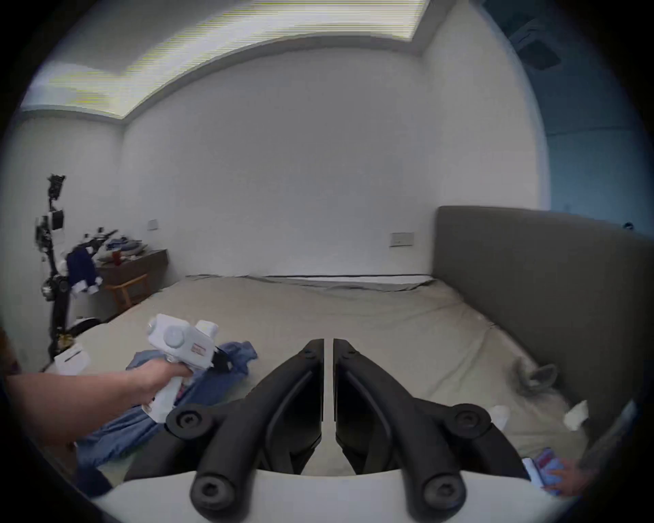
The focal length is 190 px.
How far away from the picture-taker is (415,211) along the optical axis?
1233 mm

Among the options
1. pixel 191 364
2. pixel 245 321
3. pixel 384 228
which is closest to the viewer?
pixel 191 364

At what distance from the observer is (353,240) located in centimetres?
131.1

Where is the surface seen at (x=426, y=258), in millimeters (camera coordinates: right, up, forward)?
(746, 26, 1322)

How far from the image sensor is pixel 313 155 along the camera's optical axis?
116.7 cm

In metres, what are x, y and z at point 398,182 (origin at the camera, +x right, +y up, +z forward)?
(0.481, 0.539, 1.184)

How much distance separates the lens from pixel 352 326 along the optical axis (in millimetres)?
756

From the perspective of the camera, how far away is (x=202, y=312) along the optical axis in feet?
2.764

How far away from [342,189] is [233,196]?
2.563ft

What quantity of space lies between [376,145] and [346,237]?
0.668 meters

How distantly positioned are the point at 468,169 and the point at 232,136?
5.915 ft

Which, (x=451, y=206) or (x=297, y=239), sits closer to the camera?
(x=451, y=206)

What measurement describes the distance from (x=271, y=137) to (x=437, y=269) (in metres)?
1.483

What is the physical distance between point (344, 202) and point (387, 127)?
0.630 metres

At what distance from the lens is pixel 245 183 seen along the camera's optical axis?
123.3 cm

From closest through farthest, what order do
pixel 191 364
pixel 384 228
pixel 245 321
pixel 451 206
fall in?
1. pixel 191 364
2. pixel 245 321
3. pixel 451 206
4. pixel 384 228

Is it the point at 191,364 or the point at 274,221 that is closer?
the point at 191,364

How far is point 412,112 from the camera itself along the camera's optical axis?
1.026m

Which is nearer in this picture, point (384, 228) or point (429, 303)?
point (429, 303)

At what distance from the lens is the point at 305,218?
1283mm

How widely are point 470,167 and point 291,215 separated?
1.410m

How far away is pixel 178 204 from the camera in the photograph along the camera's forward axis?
50.56 inches

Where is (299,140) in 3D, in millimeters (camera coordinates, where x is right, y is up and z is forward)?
(-187, 822, 1141)
